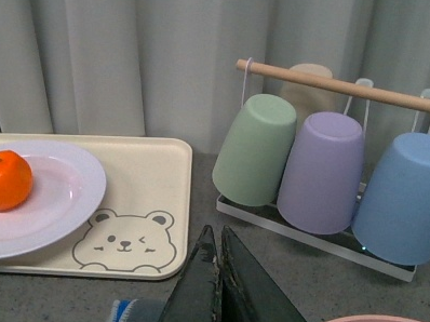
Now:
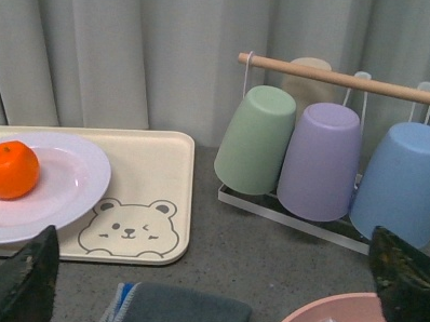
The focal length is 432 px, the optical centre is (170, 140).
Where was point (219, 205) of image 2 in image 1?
[218, 216]
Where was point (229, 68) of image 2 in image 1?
[227, 74]
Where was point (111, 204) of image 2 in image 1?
[107, 215]
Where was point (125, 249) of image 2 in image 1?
[121, 262]
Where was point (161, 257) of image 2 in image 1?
[158, 272]
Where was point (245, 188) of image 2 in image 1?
[244, 199]
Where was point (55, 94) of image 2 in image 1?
[49, 100]
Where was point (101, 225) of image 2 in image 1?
[96, 237]
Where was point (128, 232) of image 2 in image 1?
[123, 245]
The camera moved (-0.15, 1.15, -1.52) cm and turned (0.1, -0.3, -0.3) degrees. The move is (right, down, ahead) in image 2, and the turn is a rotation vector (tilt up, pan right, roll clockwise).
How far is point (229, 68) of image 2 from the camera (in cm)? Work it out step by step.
Same point in image 1: (227, 74)
Lens distortion: small
Corrected for the turn = (227, 74) rotated by (-0.1, 0.3, 0.3) degrees = (230, 75)
Shift in y = 75 - 68 = 7 px, too small to triangulate
Depth ≈ 60.1 cm
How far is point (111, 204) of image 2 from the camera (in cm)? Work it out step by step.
Same point in image 1: (107, 215)
Lens distortion: small
Corrected for the turn = (107, 215) rotated by (-0.1, 0.3, 0.3) degrees = (109, 215)
Shift in y = 215 - 204 = 11 px
Pixels from centre = 215 - 140 = 75 px
Depth = (focal length × move down - pixels from centre × move ahead) / shift = (432 × 1.15 - 75 × (-1.52)) / 11 = (496.8 - (-114)) / 11 = 610.8 / 11 = 55.5 cm
